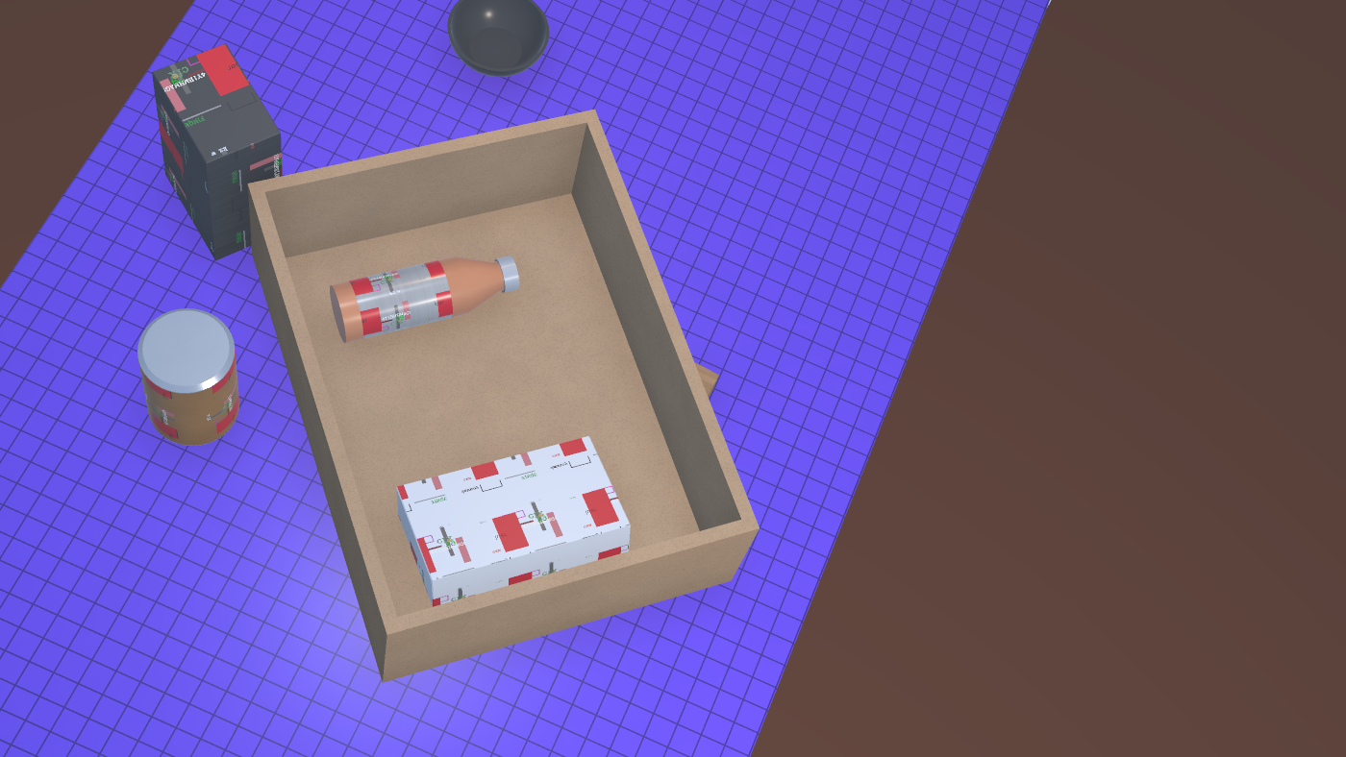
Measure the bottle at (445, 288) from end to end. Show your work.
Real size ≈ 16.1 cm
Edge pixels: (334, 315), (516, 271)
Apparent size = √((516 − 334)² + (315 − 271)²) = 187 px
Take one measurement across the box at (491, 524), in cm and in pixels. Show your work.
Real size ≈ 17.1 cm
Edge pixels: (410, 548), (614, 490)
Apparent size = √((614 − 410)² + (548 − 490)²) = 212 px
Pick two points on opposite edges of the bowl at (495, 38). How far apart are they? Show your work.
Real size ≈ 9.1 cm
Edge pixels: (449, 38), (548, 38)
Apparent size = 548 − 449 = 99 px
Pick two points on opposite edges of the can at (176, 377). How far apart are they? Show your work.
Real size ≈ 7.1 cm
Edge pixels: (142, 382), (236, 371)
Apparent size = √((236 − 142)² + (382 − 371)²) = 95 px
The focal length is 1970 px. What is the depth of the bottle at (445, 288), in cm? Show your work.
Depth = focal length × real size ÷ apparent size = 1970 × 16.1 ÷ 187 = 169.6 cm
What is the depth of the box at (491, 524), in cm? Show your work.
Depth = focal length × real size ÷ apparent size = 1970 × 17.1 ÷ 212 = 158.9 cm
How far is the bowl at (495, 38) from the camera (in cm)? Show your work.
Depth = focal length × real size ÷ apparent size = 1970 × 9.1 ÷ 99 = 181.1 cm
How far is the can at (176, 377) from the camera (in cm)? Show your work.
Depth = focal length × real size ÷ apparent size = 1970 × 7.1 ÷ 95 = 147.2 cm
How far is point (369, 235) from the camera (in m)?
1.718
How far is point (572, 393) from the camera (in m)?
1.689
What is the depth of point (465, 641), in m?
1.532
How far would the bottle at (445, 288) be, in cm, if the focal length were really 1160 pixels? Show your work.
Depth = focal length × real size ÷ apparent size = 1160 × 16.1 ÷ 187 = 99.9 cm
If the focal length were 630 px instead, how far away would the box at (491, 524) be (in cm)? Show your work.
Depth = focal length × real size ÷ apparent size = 630 × 17.1 ÷ 212 = 50.8 cm
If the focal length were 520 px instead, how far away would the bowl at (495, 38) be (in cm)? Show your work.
Depth = focal length × real size ÷ apparent size = 520 × 9.1 ÷ 99 = 47.8 cm
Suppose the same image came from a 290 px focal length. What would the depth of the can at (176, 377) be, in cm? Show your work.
Depth = focal length × real size ÷ apparent size = 290 × 7.1 ÷ 95 = 21.7 cm
